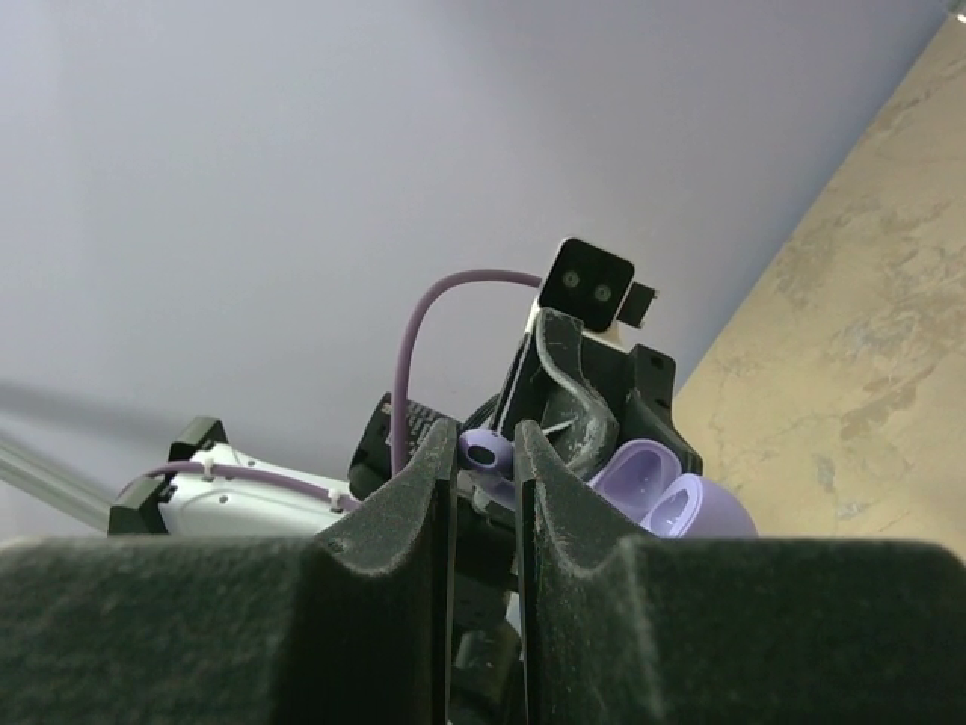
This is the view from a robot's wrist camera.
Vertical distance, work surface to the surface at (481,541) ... 20.3 centimeters
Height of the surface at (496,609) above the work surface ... 17.0 centimeters
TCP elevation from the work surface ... 26.8 centimeters
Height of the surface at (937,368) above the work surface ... 0.0 centimeters
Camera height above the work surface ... 29.5 centimeters
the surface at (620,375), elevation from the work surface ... 20.4 centimeters
